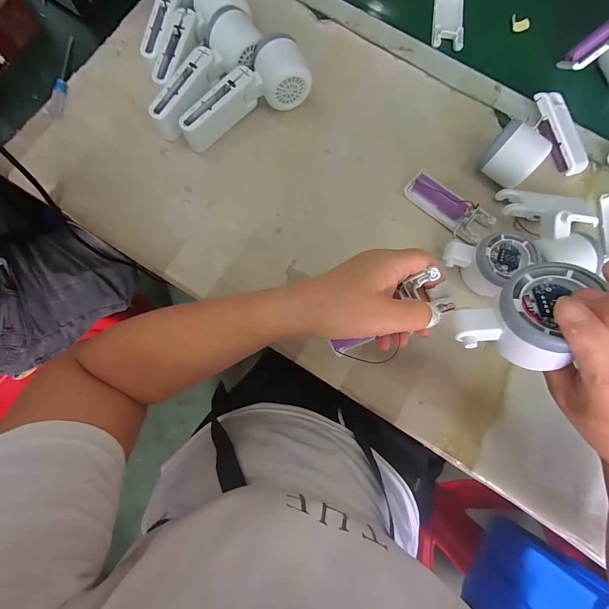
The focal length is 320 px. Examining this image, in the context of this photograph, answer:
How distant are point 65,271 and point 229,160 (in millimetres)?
332

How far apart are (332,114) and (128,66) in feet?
0.866

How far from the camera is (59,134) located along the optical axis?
377 mm

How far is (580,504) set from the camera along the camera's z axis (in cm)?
30.7

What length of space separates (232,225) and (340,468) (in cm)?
30.3

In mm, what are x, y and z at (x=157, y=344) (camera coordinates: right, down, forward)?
(-114, 31, 245)

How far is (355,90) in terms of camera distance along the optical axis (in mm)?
405

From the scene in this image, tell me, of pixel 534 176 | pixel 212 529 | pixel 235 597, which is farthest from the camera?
pixel 534 176

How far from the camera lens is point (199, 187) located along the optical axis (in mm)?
375

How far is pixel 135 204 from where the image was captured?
37.2cm

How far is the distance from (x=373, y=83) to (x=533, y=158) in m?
0.213

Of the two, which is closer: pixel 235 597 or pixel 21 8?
pixel 235 597

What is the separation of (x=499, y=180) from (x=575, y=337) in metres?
0.266

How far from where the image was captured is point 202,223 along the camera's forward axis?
36.8 centimetres

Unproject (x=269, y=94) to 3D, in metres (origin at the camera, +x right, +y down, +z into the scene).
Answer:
(-0.041, -0.247, 0.372)

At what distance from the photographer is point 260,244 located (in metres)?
0.360

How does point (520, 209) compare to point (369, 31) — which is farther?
point (369, 31)

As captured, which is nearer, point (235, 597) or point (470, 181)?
point (235, 597)

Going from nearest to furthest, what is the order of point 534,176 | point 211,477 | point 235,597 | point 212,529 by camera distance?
point 235,597 → point 212,529 → point 211,477 → point 534,176

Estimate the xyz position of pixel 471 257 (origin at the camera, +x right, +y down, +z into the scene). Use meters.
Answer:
(0.177, -0.050, 0.334)

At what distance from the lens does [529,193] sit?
0.419 m

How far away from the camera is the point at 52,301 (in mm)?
503

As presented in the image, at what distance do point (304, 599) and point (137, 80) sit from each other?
53.5 centimetres
